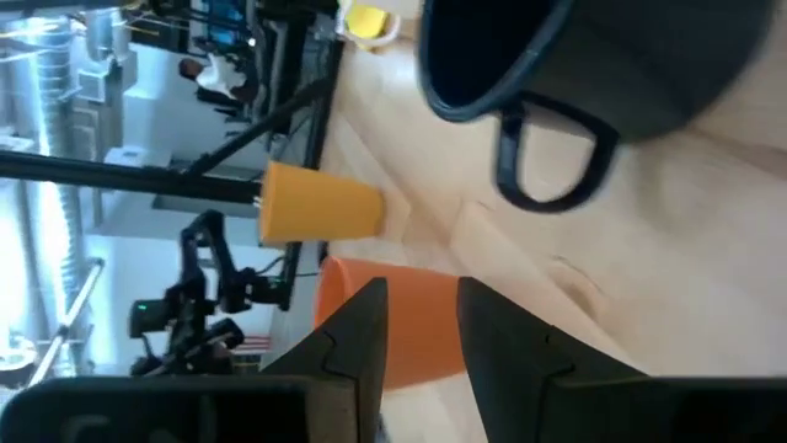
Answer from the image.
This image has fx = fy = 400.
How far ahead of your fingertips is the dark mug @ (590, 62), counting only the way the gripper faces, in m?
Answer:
0.032 m
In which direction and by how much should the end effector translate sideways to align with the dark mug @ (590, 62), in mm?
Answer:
Right by 50 mm
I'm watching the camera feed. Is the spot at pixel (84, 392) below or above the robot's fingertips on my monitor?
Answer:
Below
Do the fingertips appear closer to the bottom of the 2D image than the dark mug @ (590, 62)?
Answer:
Yes
